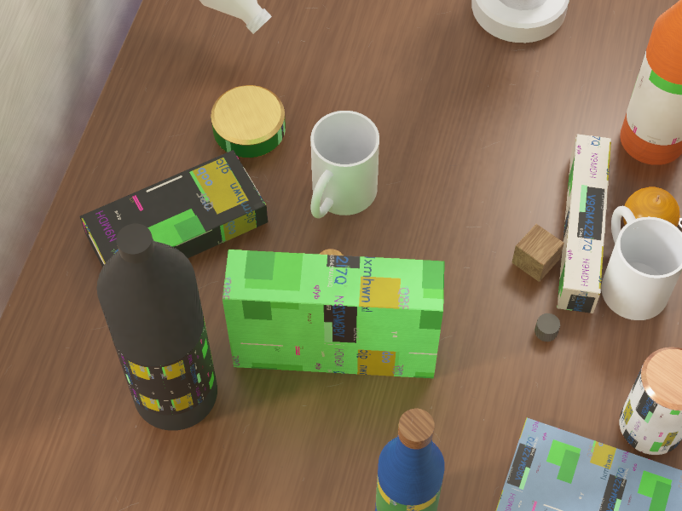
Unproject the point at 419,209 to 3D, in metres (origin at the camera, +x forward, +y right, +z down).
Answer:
(1.469, 0.089, -0.053)

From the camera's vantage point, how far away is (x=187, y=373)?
1237 millimetres

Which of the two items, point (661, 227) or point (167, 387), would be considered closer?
point (167, 387)

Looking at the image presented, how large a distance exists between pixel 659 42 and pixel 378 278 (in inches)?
15.55

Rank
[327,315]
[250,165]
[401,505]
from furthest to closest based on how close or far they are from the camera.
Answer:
[250,165], [327,315], [401,505]

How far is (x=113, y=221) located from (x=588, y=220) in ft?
1.695

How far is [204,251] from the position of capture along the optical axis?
144.2 cm

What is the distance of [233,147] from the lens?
1.487 m

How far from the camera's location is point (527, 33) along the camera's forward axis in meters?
1.570

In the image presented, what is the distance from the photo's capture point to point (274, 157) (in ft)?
4.937

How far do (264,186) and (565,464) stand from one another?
1.523 feet

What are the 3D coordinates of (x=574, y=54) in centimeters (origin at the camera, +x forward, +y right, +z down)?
(158.1, 28.4, -24.6)

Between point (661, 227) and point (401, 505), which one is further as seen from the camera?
point (661, 227)

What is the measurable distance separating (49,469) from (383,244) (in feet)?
1.419

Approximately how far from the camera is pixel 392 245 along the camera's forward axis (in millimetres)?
1445

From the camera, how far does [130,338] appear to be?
1157 millimetres

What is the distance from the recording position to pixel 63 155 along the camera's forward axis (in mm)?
1624
